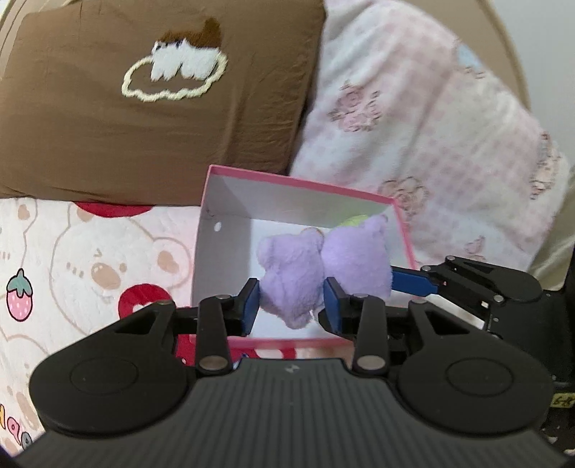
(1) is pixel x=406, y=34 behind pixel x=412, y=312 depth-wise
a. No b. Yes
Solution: b. Yes
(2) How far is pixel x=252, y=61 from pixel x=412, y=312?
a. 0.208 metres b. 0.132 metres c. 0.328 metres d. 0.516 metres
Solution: c. 0.328 metres
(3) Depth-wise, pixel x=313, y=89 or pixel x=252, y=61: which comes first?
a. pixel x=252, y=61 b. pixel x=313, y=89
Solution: a. pixel x=252, y=61
